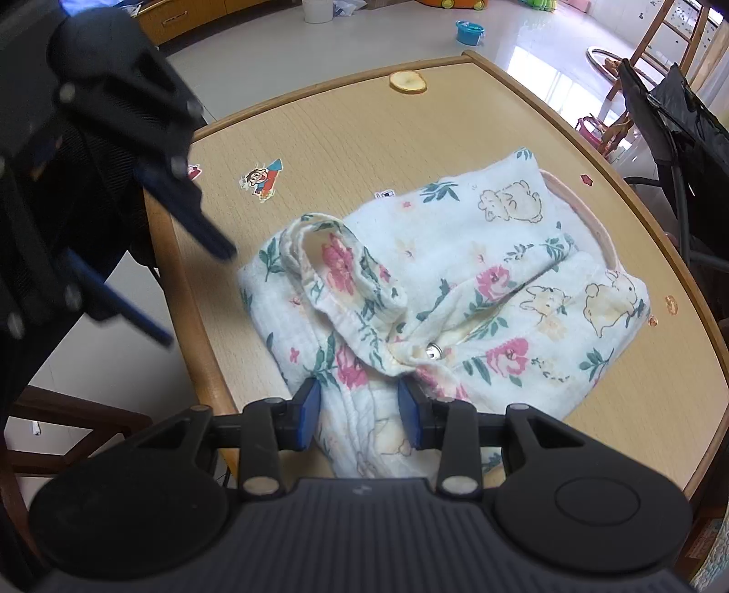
Would you say the spot at (519, 350) or the spot at (361, 148) is farther from the camera?
spot at (361, 148)
Where along the depth axis is the spot at (438, 194), counting from the camera in mm? Leave out the unit.
187
What distance is the spot at (506, 330) from the camera at in mm? Leave out the unit.
160
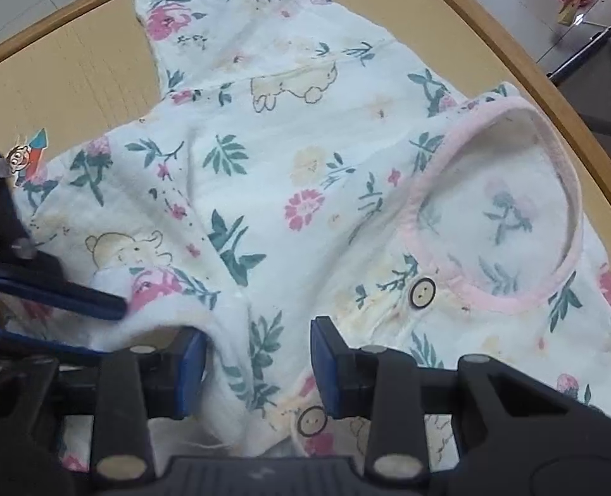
Where along the depth axis is the spot at (422, 384), counting from the camera in mm? Leave out the unit.
93
What distance is the spot at (301, 109) from the camera at in mm? Leave out the unit.
235
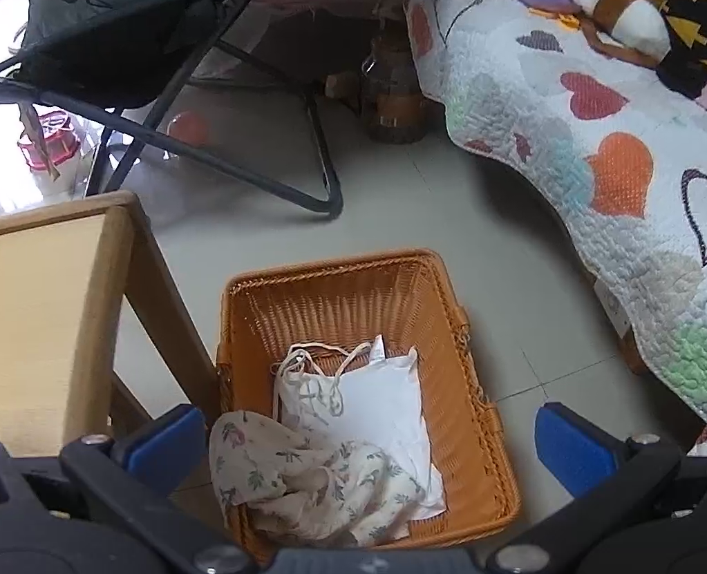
Where along the depth axis is the spot at (544, 344), counting from the camera in mm? Leave out the unit.
821
What distance is the spot at (457, 394) from the camera at in mm? Leave out the unit.
636
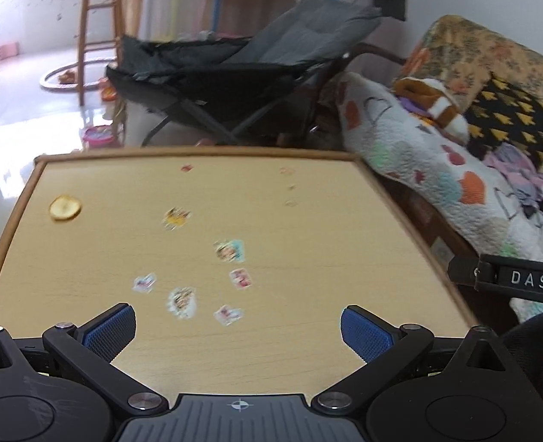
Where along the depth axis is the spot at (126, 243), counting from the camera in mm? Leave out the unit.
294
What distance is the spot at (120, 164) from the camera at in mm? Leave out the unit.
391
